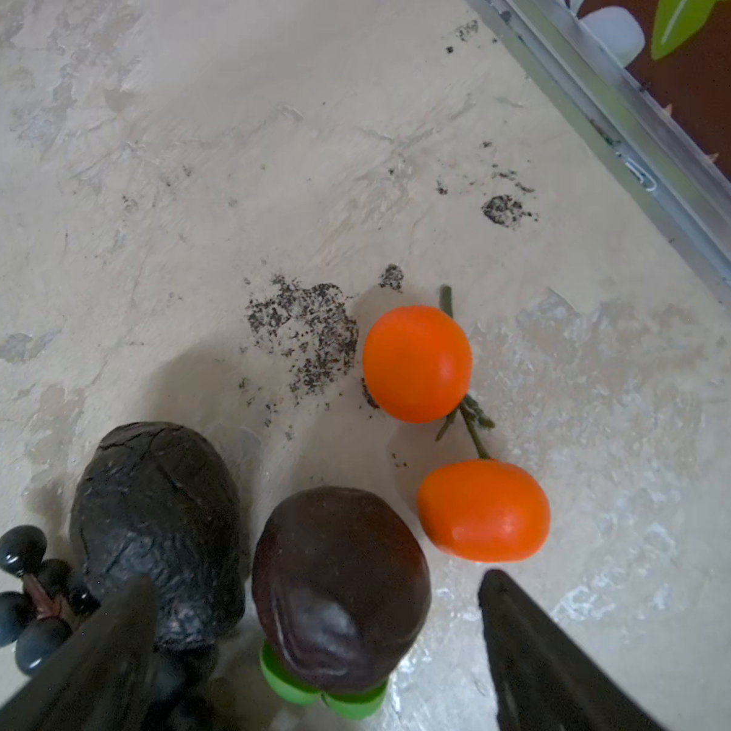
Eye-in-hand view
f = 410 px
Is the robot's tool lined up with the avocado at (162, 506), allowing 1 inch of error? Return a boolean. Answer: false
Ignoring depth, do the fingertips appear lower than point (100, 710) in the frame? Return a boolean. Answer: False.
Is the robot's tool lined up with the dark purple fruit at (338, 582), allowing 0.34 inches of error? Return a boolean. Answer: false
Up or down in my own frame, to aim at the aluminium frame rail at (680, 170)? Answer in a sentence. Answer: Move up in the image.
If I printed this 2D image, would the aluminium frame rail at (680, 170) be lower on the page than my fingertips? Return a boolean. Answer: False.
